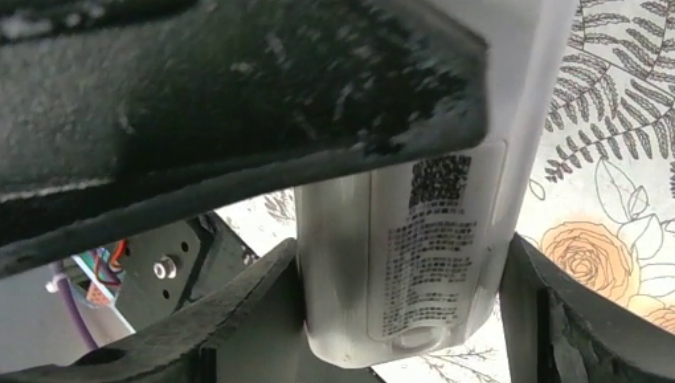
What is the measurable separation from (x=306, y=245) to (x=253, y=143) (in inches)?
2.02

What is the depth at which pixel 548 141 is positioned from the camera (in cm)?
21.2

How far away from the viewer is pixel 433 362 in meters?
0.265

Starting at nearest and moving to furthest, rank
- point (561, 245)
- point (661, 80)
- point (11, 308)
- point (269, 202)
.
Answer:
point (661, 80) < point (561, 245) < point (269, 202) < point (11, 308)

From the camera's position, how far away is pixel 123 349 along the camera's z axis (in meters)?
0.083

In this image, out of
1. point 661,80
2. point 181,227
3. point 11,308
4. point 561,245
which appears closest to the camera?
point 661,80

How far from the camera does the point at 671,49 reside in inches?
7.09

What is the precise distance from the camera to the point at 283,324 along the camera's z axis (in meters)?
0.119

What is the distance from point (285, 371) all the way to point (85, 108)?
0.243ft

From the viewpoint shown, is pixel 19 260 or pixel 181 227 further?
pixel 181 227

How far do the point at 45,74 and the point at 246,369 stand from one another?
53 mm

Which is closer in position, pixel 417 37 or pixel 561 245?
pixel 417 37

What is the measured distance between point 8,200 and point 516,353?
99 mm

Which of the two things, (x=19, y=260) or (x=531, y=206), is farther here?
(x=531, y=206)

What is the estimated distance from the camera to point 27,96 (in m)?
0.066

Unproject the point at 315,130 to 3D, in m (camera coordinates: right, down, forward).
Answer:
(-0.002, -0.007, 0.070)

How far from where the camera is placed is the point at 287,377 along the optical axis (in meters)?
0.125

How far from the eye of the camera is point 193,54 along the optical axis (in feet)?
0.216

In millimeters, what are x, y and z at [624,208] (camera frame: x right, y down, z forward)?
(106, 6, 200)

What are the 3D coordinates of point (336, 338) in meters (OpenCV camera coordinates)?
(0.000, 0.033, 0.131)

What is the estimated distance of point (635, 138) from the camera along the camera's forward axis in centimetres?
19.3

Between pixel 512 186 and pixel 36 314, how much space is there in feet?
1.546
